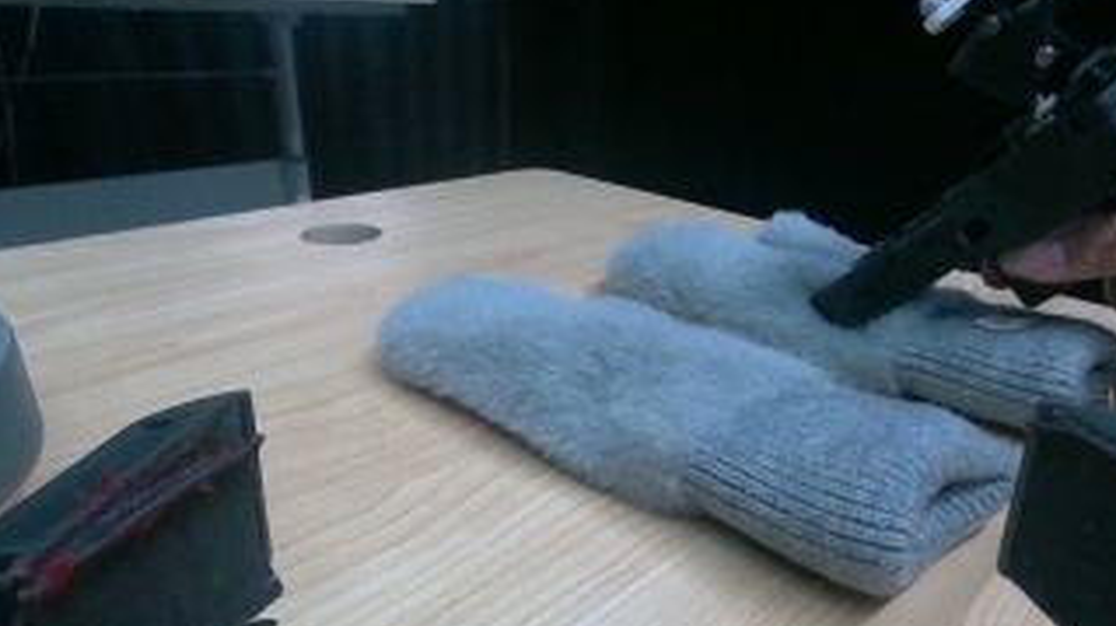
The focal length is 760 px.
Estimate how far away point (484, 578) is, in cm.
19.8
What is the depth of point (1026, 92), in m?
0.261
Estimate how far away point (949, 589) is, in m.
0.201
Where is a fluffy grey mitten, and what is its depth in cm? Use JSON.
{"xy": [704, 424], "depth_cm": 22.6}
